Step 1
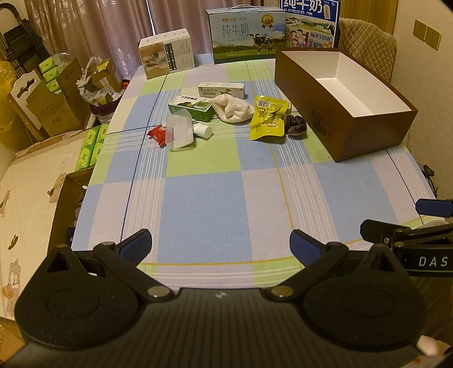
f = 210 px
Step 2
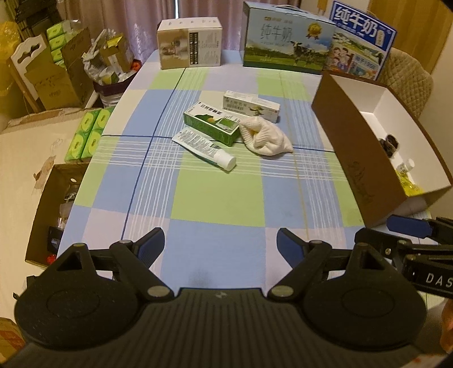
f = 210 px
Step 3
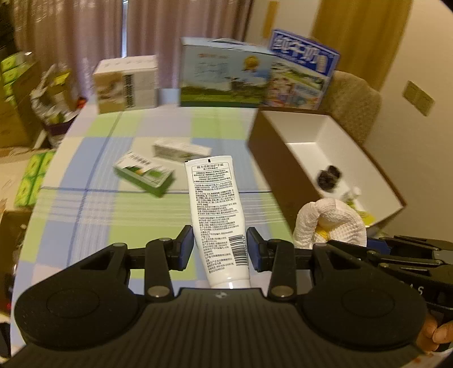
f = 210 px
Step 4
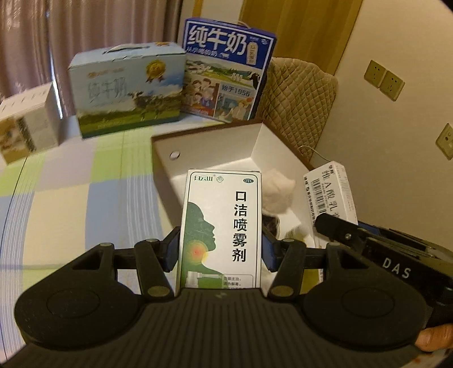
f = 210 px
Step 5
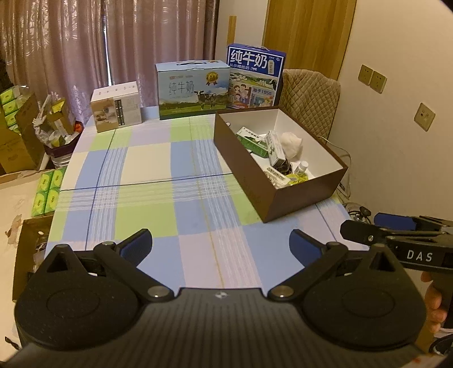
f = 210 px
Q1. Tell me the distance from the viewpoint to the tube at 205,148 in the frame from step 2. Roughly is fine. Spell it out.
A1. Fifteen inches

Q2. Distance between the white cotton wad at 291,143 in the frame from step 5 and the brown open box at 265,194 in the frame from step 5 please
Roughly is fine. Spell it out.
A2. Ten inches

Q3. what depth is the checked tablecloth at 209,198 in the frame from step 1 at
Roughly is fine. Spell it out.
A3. Fifteen inches

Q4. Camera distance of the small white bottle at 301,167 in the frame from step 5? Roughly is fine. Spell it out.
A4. Twenty-three inches

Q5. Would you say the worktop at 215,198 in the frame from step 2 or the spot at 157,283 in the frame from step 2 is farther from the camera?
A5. The worktop at 215,198 in the frame from step 2

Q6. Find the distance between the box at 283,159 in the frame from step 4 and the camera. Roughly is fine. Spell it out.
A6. Sixteen inches

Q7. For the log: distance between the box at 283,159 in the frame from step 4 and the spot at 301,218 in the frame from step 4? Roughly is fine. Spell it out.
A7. Five inches

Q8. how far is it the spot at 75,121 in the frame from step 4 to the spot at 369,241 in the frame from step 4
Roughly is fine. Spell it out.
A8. Twenty-seven inches

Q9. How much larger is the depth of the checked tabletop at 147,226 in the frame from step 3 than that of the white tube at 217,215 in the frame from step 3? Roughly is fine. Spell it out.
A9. Seven inches

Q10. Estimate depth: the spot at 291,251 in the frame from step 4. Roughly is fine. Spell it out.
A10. Three inches

